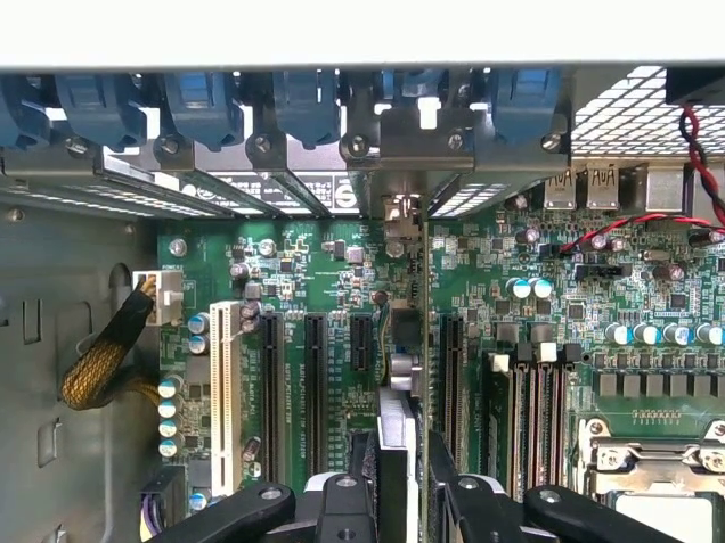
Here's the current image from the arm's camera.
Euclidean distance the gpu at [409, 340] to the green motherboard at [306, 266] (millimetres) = 78
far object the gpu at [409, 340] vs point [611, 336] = point [611, 336]
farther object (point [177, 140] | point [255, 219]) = point [255, 219]
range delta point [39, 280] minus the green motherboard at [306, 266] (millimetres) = -61
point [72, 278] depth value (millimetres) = 162
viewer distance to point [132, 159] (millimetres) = 101
